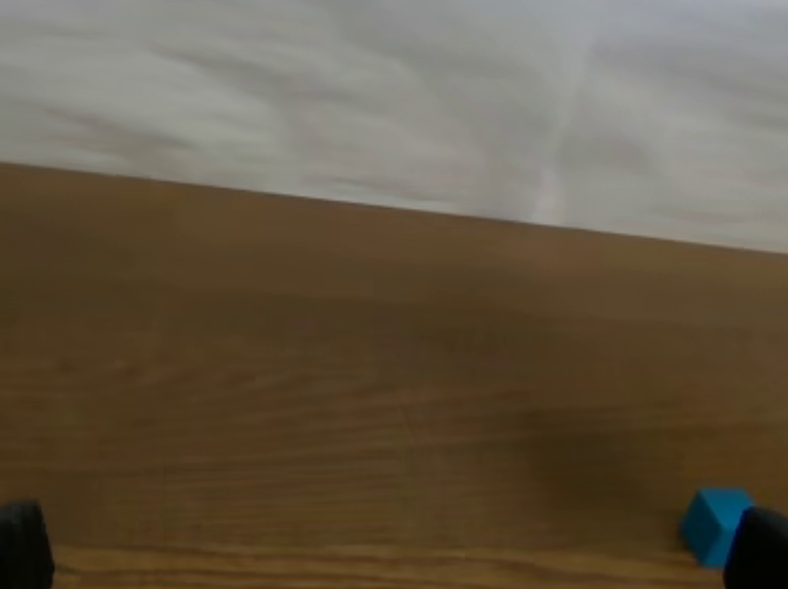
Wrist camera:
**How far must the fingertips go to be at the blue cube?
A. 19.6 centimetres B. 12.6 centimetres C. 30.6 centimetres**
C.

